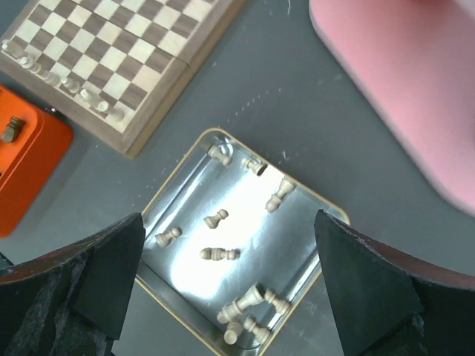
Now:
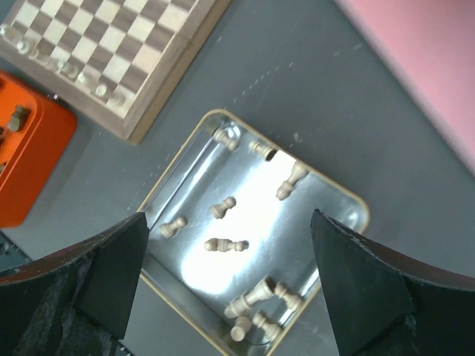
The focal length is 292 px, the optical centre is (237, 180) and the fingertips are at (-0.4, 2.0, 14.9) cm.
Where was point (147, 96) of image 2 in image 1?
[146, 113]
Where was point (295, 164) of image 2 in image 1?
[283, 179]
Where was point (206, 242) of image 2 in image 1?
[201, 251]
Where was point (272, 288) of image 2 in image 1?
[262, 293]
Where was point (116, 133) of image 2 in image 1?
[114, 147]
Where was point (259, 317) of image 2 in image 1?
[250, 322]
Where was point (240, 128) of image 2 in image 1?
[233, 146]
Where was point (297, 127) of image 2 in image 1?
[284, 146]
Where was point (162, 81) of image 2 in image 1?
[160, 100]
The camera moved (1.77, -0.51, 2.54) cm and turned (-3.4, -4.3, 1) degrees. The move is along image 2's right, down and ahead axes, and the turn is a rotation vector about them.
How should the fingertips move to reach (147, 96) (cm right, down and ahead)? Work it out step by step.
In image 1: (146, 113)
Lens distortion: small
Without the rotation = (146, 113) rotated by (3.4, 4.3, -1) degrees = (167, 97)
Shift in x = 167 - 147 = 20 px
Pixels from centre = 167 - 237 = -70 px
Depth = (focal length * move right - pixels from centre * move ahead) / shift = (292 * 1.77 - (-70) * 2.54) / 20 = (516.84 - (-177.8)) / 20 = 694.64 / 20 = 34.7 cm
Right of the camera = (x - centre x) * depth / focal length = (147 - 237) * 34.7 / 292 = -10.7 cm
Down from the camera = (y - centre y) * depth / focal length = (96 - 180) * 34.7 / 292 = -10.0 cm
Offset = (right, down, depth) - fingertips = (-10.7, -10.0, 34.7) - (-0.4, 2.0, 14.9) = (-10.3, -12.0, 19.8) cm
Between the fingers? no
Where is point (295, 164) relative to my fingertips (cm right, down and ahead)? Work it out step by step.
In image 1: (283, 179)
Lens distortion: small
Without the rotation = (283, 179) rotated by (3.4, 4.3, -1) degrees = (306, 160)
Shift in x = 306 - 295 = 11 px
Pixels from centre = 306 - 237 = 69 px
Depth = (focal length * move right - pixels from centre * move ahead) / shift = (292 * 1.77 - 69 * 2.54) / 11 = (516.84 - 175.26) / 11 = 341.58 / 11 = 31.1 cm
Right of the camera = (x - centre x) * depth / focal length = (295 - 237) * 31.1 / 292 = 6.2 cm
Down from the camera = (y - centre y) * depth / focal length = (164 - 180) * 31.1 / 292 = -1.7 cm
Offset = (right, down, depth) - fingertips = (6.2, -1.7, 31.1) - (-0.4, 2.0, 14.9) = (6.6, -3.7, 16.2) cm
Between the fingers? no
